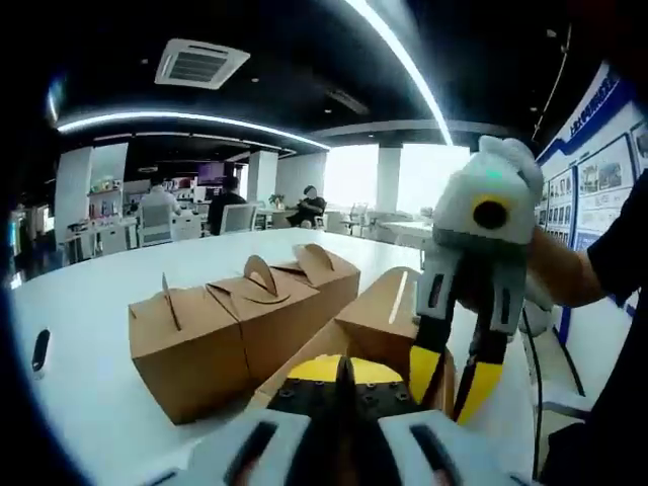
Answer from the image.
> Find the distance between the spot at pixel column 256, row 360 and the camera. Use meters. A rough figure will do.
It's roughly 0.17 m from the lens.
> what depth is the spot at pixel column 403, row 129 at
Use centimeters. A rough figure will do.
Around 344 cm.
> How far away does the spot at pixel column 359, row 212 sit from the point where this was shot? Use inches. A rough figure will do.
The camera is 177 in from the spot at pixel column 359, row 212.
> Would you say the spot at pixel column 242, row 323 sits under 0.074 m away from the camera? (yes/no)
No
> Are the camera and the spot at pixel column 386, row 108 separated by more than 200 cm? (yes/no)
Yes
